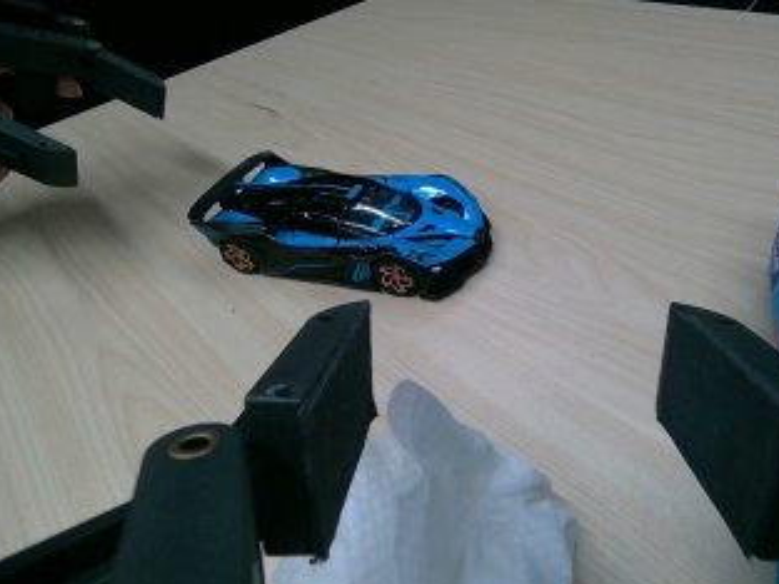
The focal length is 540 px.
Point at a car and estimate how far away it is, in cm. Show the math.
Location: (348, 230)
Edge pixels: (194, 203), (491, 246)
Span in pixels = √((491 - 194)² + (246 - 203)²) = 300 px
Real span ≈ 15.3 cm
Distance from the camera = focal length · real span / span in pixels = 540 · 15.3 / 300 = 27.5 cm
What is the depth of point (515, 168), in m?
0.321
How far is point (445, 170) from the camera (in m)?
0.331
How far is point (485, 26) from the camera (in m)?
0.528
